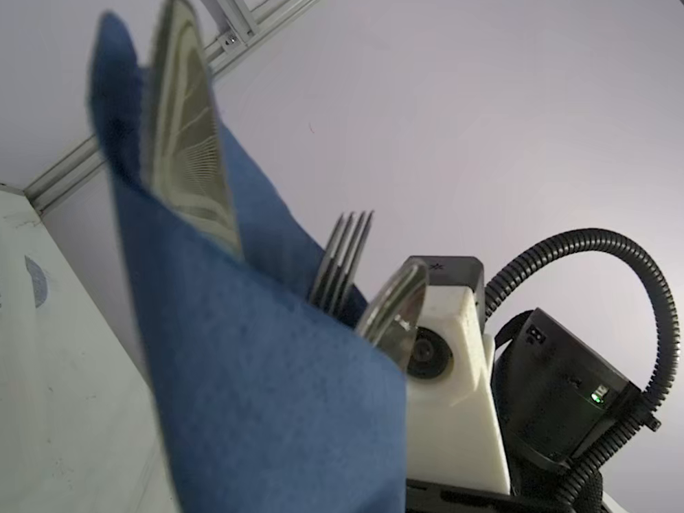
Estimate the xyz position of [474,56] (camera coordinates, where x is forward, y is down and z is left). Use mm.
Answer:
(693, -280, -203)

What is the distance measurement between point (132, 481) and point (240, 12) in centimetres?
56.5

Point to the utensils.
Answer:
(344, 253)

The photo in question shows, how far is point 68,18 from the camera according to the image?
0.568m

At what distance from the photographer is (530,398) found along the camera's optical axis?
21.2 centimetres

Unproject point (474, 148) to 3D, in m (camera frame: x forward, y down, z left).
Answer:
(0.686, -0.151, -0.202)

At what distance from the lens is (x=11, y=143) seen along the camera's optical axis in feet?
2.185

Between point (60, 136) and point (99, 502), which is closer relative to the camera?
point (99, 502)

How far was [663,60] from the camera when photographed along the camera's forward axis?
0.648 metres

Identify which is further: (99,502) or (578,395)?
(99,502)

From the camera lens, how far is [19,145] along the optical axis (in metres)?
0.674

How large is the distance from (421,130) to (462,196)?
11.2cm

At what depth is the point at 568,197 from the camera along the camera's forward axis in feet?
2.167

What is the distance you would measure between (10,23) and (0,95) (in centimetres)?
9.6

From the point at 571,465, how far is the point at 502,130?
1.831 ft

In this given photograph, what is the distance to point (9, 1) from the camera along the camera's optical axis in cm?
51.5

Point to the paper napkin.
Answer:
(268, 432)

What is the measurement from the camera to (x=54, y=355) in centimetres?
56.3

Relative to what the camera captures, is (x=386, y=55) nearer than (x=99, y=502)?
No
